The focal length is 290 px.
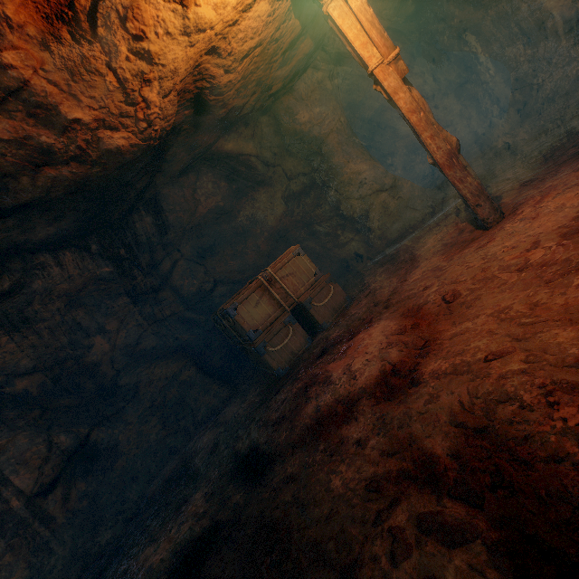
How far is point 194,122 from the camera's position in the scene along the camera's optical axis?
20.4 feet

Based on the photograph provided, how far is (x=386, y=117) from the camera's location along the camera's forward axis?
14.8 m

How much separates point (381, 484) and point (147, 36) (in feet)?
16.4

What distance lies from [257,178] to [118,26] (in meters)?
5.80

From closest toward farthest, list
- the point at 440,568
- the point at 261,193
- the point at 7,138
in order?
the point at 440,568 → the point at 7,138 → the point at 261,193

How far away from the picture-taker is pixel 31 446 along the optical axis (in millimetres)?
5117

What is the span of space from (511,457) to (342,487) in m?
1.28

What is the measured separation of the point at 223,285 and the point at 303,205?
3714 mm

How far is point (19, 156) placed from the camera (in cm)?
358

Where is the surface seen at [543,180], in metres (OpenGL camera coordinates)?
(3.93, 1.69, -4.48)

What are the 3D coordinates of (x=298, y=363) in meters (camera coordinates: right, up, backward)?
(0.18, -1.36, -5.35)

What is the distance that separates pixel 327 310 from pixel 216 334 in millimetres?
4480

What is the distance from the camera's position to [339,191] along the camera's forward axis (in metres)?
8.65

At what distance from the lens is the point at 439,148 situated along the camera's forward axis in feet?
13.7

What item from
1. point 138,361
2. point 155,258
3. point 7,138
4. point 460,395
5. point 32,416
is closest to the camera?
point 460,395

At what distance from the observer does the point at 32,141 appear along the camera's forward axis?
3.54 m

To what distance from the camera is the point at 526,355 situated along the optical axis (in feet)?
6.45

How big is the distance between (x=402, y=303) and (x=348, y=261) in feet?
18.3

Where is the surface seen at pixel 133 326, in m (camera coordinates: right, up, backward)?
(-4.37, -1.03, -8.11)

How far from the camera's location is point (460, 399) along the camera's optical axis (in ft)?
6.89

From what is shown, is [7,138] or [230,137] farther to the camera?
[230,137]

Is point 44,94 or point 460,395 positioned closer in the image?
point 460,395

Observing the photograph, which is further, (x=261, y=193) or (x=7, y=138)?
(x=261, y=193)
